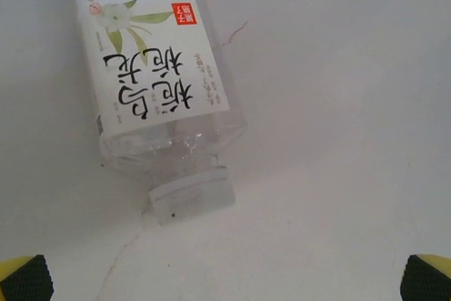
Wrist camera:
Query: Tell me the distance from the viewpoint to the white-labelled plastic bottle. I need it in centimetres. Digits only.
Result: 16.8
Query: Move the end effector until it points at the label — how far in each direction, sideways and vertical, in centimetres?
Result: left by 3.2, up by 3.0
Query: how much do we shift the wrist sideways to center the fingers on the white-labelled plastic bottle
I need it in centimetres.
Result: left by 2.1
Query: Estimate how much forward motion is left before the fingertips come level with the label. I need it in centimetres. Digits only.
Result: 9.5
